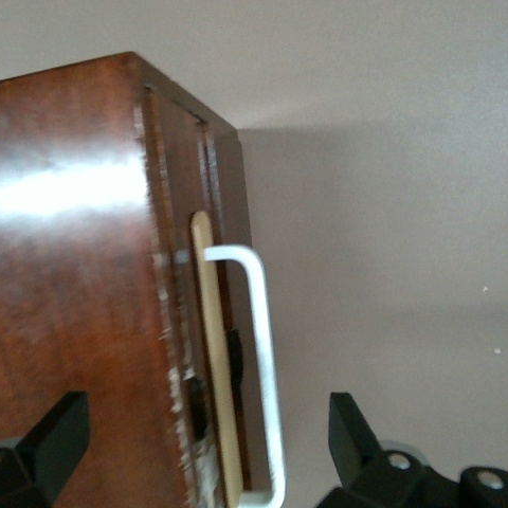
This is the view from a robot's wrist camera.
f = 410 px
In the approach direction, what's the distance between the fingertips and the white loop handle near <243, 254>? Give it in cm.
6.6

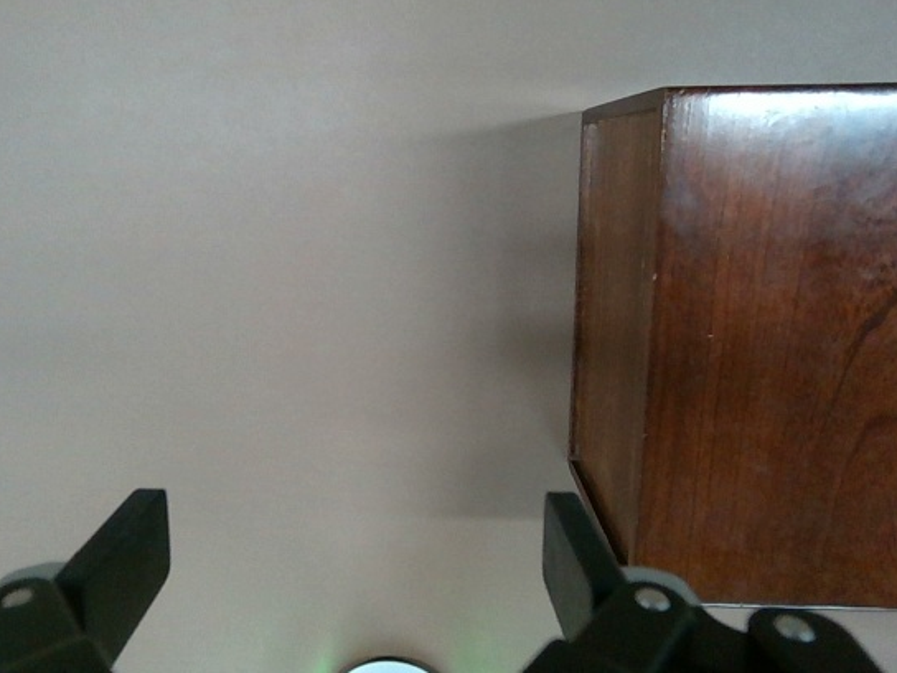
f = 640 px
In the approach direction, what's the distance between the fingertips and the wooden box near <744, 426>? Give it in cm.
24.1

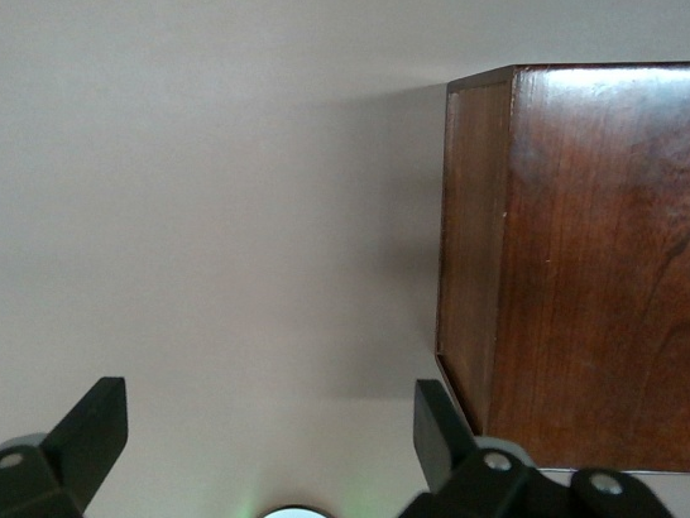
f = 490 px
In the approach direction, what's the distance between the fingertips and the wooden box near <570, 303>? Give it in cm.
23.0

